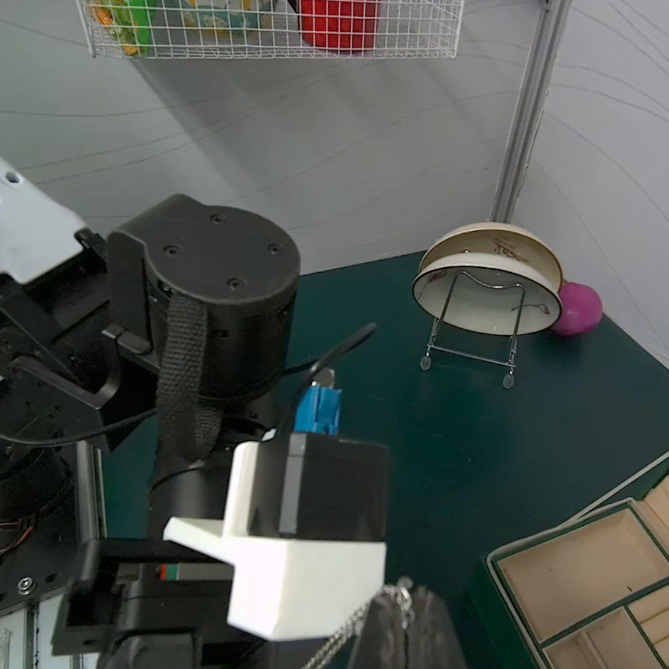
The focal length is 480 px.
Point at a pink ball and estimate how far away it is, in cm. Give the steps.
Pixel: (582, 307)
Endpoints: (573, 335), (585, 285)
Size in pixels = √((585 - 573)² + (335 - 285)²) = 51 px
Physical size ≈ 7.1 cm
Distance = focal length · physical size / size in pixels = 480 · 7.1 / 51 = 66.8 cm
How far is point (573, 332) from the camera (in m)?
0.705
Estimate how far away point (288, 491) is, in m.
0.122
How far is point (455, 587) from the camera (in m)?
0.450
